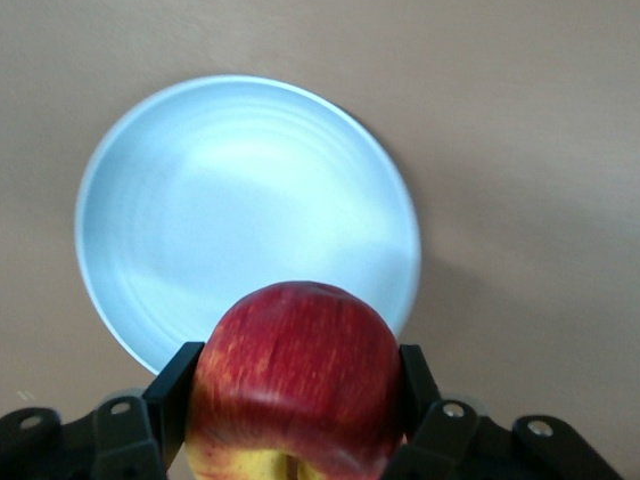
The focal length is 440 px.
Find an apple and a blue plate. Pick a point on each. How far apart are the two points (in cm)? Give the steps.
Apple: pixel (295, 377), depth ~ 11.8 cm
Blue plate: pixel (235, 206), depth ~ 27.0 cm
Offset across the image ~ 6.8 cm
Depth offset = 27.0 - 11.8 = 15.2 cm
Total distance = sqrt(offset across the image**2 + depth offset**2) = sqrt(6.8**2 + 15.2**2) = 16.7 cm
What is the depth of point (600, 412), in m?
0.289
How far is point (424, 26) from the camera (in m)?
0.244
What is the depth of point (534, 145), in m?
0.254
